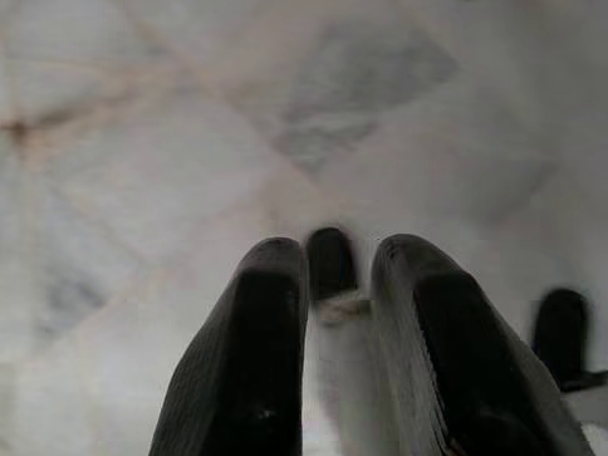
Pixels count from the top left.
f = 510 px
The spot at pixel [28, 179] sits 691 millimetres from the camera.
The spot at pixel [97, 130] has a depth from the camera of 687 millimetres.
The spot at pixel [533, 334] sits 624 millimetres from the camera.
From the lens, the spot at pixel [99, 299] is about 671 millimetres away.
